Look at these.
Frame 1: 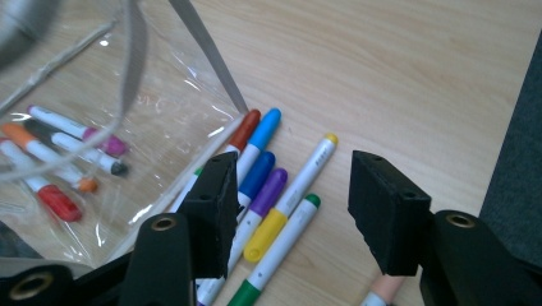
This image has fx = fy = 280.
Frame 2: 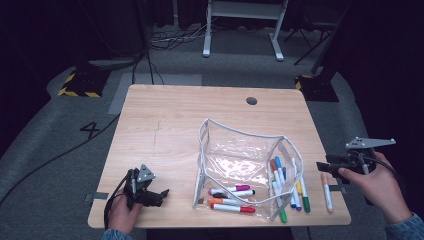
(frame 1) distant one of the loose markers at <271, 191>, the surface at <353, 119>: surface at <353, 119>
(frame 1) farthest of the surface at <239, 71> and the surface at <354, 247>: surface at <239, 71>
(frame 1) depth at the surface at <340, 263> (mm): 229
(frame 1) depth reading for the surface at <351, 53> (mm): 314
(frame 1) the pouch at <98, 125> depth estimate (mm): 303
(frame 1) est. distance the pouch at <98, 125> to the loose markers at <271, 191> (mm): 208
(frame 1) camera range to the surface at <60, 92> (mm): 326
